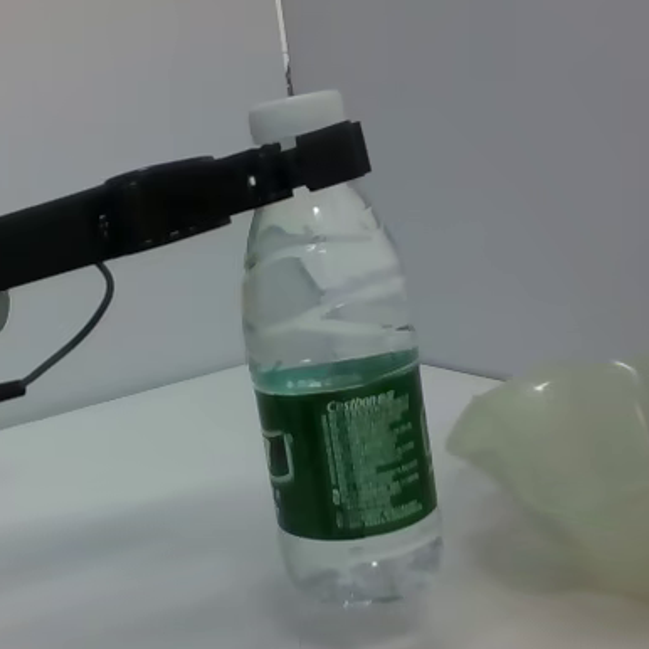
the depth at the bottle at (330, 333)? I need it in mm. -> I'd estimate 348 millimeters.
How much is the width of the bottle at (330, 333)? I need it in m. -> I'd put it at 0.058 meters.
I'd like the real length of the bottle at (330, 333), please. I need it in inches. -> 5.9 inches, roughly.
